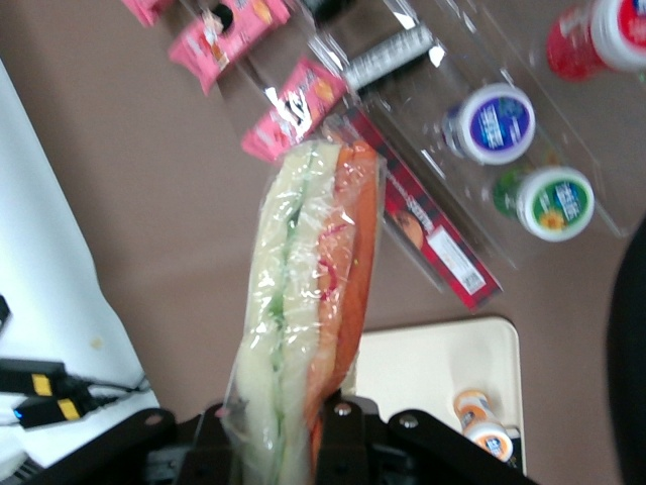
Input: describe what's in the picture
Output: A black gripper is at a plastic-wrapped sandwich above a brown surface, with pink snack packets, white-capped bottles, a red box and a cream tray around it.
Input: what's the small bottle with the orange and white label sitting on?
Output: It's on the cream tray.
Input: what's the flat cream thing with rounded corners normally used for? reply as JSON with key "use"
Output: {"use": "holding or carrying items"}
Input: Who is nearer to the camera, the spot at pixel (x=271, y=231) or the spot at pixel (x=101, y=252)?
Output: the spot at pixel (x=271, y=231)
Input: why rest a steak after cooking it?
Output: so it keeps more of its juices
Input: From the camera's viewpoint, is the spot at pixel (x=602, y=293) closer in than the spot at pixel (x=299, y=198)? Write 1 for yes and 0 for no.
Output: 0
Input: Give the depth of the sandwich at (x=308, y=304) relative to the camera. Give it in cm.
Output: 14.0 cm
Input: Between the sandwich at (x=308, y=304) and the spot at pixel (x=465, y=228), what's the distance (cm)?
Output: 38.4 cm
